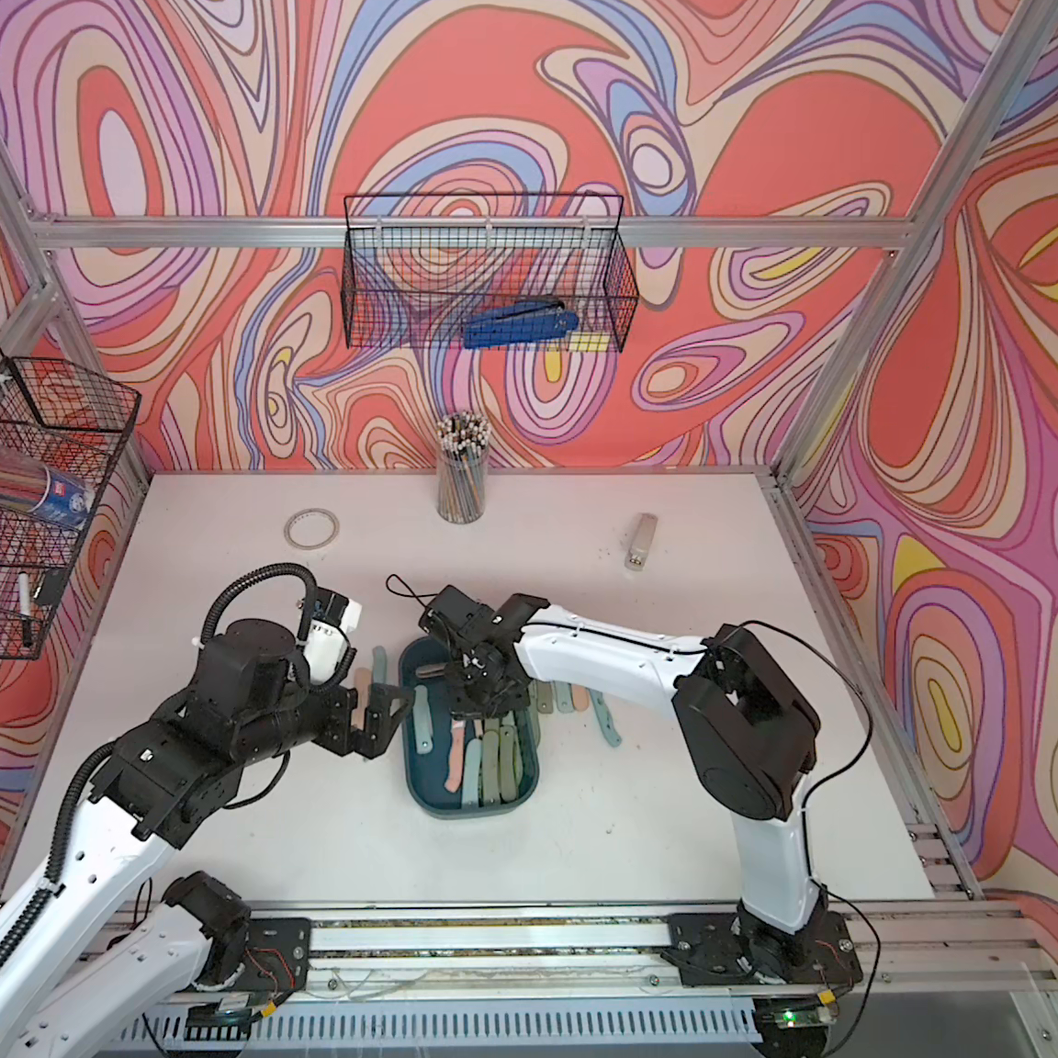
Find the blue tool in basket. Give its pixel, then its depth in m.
(551, 319), 0.879 m
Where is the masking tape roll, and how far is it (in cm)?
(311, 529), 115.1 cm
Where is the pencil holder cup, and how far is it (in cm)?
(462, 439), 101.8 cm
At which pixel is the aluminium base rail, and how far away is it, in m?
(381, 954), 0.760 m
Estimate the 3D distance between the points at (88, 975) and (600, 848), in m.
0.561
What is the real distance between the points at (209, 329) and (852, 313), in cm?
98.7
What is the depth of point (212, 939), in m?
0.633
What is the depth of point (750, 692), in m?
0.561
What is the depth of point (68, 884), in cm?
44.0
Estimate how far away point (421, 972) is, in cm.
74.0
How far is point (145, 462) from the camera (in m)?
1.227
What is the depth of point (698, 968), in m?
0.736
